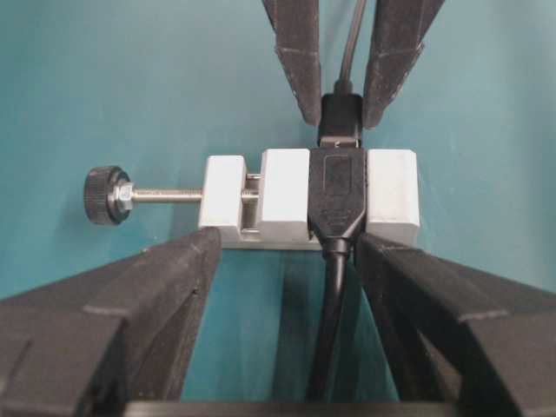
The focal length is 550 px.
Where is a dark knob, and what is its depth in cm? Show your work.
Position in the image: (102, 210)
Endpoints: (106, 167), (106, 224)
Span in the image = 224 - 167 = 57 px
True span ≈ 1.8 cm
Depth = focal length × true span / span in the image = 550 × 1.8 / 57 = 17.4 cm
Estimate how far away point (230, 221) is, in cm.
16.3
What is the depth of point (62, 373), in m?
0.076
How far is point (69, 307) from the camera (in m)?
0.090
